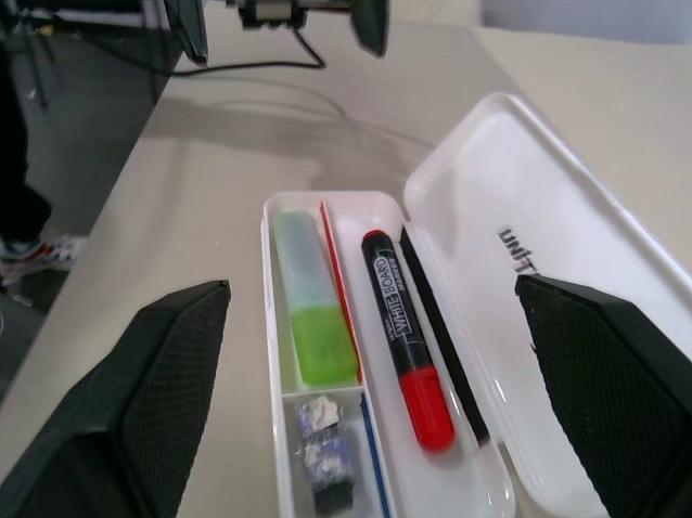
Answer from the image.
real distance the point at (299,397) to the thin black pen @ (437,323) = 0.079 m.
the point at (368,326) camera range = 0.232 m.
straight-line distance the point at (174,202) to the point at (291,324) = 0.132 m.
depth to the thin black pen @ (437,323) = 0.222 m.
